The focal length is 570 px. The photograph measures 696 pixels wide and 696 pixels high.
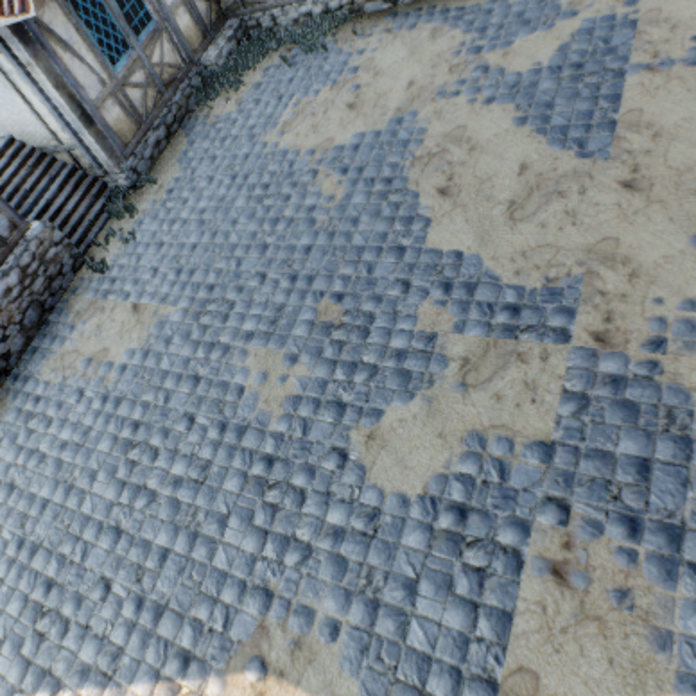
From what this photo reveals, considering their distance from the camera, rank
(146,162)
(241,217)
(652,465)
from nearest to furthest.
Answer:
(652,465)
(241,217)
(146,162)

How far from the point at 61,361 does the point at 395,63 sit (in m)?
7.06

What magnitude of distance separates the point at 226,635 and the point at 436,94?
7.65 m

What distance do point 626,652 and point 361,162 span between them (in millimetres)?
6521

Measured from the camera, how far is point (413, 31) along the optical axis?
32.5ft

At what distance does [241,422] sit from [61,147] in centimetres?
664

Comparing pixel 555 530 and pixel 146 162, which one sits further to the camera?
pixel 146 162

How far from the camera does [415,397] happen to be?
5.92 meters

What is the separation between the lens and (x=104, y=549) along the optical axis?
5962 millimetres

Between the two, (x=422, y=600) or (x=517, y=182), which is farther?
(x=517, y=182)

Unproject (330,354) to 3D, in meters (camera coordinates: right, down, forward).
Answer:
(-0.23, 0.07, 6.55)

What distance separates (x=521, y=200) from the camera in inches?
275

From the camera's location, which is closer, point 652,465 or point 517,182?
point 652,465

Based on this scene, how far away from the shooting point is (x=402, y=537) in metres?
5.16

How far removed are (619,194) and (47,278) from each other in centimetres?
795

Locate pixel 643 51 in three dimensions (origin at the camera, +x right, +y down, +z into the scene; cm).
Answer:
(361, -370, 778)

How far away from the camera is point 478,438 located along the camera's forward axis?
5.48 meters

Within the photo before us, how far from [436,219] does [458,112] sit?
80.9 inches

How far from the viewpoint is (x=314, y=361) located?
21.5ft

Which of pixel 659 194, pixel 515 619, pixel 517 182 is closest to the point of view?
pixel 515 619

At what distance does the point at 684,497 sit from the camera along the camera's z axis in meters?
4.74

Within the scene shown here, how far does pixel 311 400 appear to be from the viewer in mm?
6267

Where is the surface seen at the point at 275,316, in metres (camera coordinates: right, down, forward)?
(-0.95, -0.39, 7.16)
